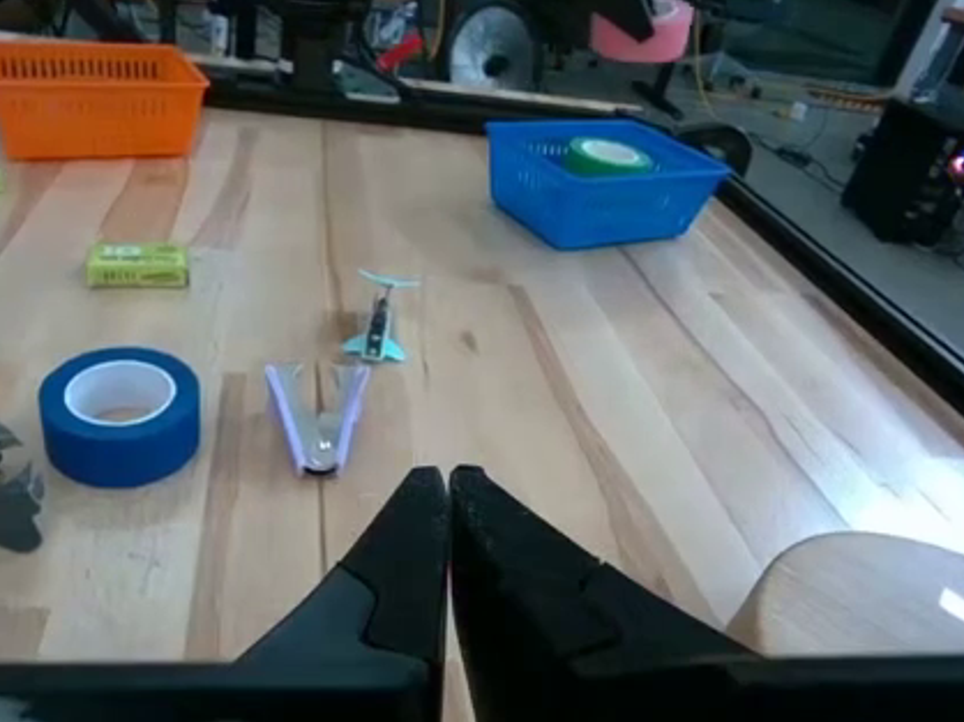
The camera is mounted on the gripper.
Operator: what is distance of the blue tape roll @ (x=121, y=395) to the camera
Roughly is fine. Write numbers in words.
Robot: two hundred ninety-seven millimetres
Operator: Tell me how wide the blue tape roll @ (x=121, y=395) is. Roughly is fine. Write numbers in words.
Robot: fifty-six millimetres
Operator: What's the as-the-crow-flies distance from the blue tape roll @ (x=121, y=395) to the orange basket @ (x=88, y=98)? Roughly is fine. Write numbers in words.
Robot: three hundred eleven millimetres
